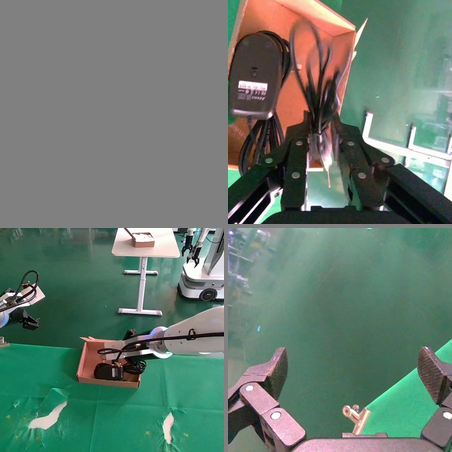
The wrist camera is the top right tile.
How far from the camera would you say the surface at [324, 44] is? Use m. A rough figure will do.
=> 0.37 meters
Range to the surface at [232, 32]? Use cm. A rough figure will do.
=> 25 centimeters
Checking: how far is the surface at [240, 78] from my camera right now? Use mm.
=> 198 millimeters
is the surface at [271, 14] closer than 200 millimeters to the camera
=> No
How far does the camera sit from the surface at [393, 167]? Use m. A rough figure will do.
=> 0.10 meters
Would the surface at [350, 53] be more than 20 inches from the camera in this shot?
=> No
